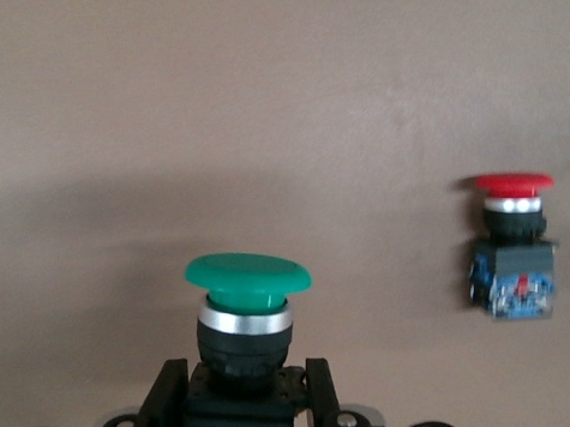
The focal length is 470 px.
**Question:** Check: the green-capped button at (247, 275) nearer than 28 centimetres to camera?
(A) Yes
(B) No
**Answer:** (A) Yes

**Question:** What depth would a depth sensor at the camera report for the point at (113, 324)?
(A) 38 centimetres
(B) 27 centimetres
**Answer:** (B) 27 centimetres

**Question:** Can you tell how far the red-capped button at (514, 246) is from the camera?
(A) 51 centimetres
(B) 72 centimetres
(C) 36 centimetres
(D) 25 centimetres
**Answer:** (D) 25 centimetres

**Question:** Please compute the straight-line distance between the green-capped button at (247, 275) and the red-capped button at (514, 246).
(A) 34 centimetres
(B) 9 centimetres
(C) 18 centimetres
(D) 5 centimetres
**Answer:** (C) 18 centimetres

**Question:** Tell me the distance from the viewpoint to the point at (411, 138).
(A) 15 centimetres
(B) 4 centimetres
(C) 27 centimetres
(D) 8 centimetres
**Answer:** (C) 27 centimetres

